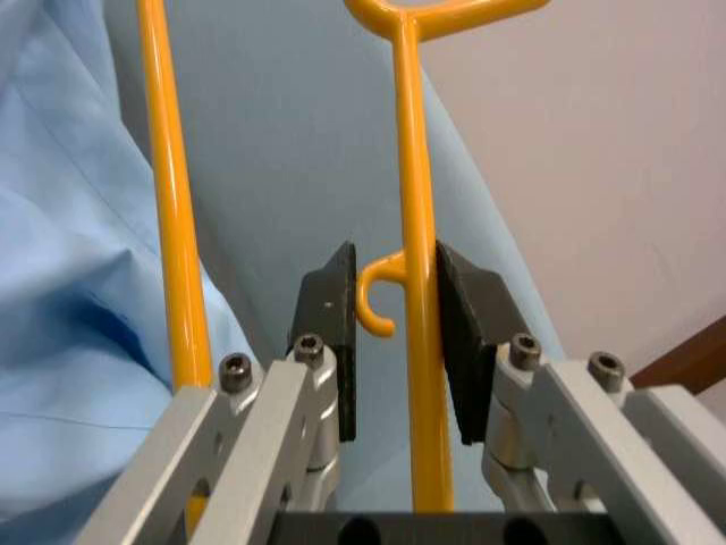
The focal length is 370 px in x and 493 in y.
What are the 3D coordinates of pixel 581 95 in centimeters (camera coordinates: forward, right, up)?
(58.5, 35.6, 21.6)

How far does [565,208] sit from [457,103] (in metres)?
0.223

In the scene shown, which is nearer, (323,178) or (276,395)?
(276,395)

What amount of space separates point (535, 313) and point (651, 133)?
294mm

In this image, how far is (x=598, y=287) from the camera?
0.604m

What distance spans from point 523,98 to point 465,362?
610mm

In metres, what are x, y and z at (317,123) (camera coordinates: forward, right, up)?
(0.560, -0.065, 0.173)

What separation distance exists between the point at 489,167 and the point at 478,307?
0.580m

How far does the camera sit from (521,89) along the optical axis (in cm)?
60.9

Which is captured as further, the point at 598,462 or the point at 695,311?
the point at 695,311

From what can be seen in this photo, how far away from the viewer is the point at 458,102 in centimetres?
63.8

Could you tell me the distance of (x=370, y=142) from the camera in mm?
544

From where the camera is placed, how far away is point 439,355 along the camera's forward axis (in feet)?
0.403

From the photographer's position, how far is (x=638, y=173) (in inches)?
22.61

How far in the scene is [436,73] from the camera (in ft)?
2.112

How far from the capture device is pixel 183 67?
60.0cm

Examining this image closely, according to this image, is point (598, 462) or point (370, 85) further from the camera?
point (370, 85)
